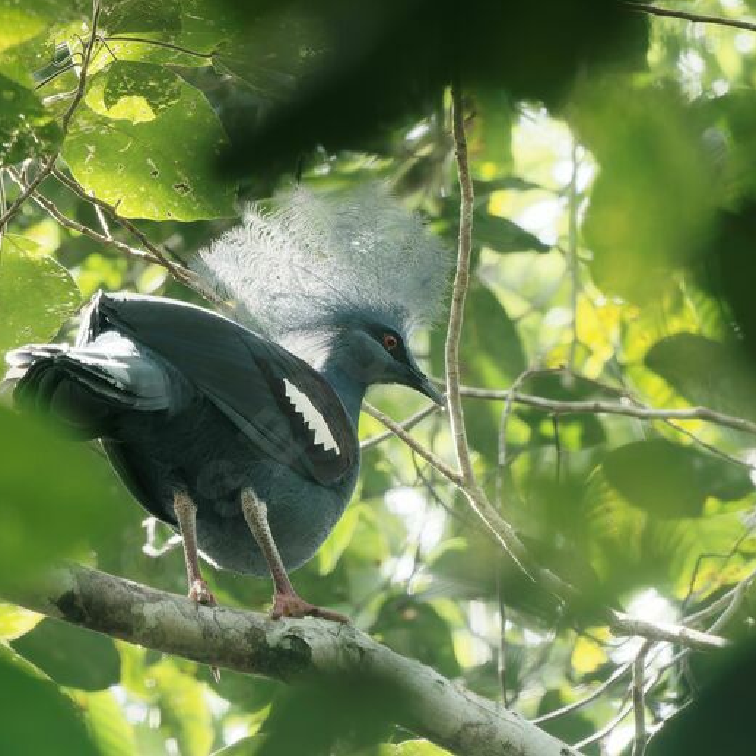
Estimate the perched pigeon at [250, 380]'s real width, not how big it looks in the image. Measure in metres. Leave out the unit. 0.22
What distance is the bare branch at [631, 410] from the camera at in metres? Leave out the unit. 1.39
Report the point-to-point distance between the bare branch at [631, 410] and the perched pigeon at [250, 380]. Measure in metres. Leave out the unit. 0.28
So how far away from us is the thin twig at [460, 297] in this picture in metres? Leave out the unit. 1.28
